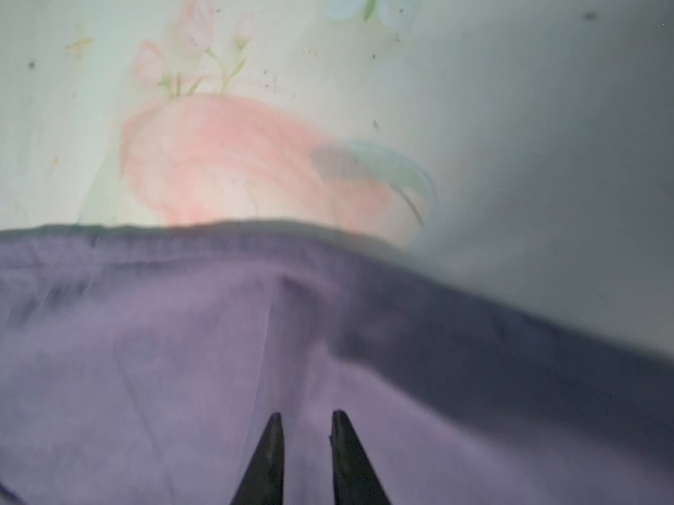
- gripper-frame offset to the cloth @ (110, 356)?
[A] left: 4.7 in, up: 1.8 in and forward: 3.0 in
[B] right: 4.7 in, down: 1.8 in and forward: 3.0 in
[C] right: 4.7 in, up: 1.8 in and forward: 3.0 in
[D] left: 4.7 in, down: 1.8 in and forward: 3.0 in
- D
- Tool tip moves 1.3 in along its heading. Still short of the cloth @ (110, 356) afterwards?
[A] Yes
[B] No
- A
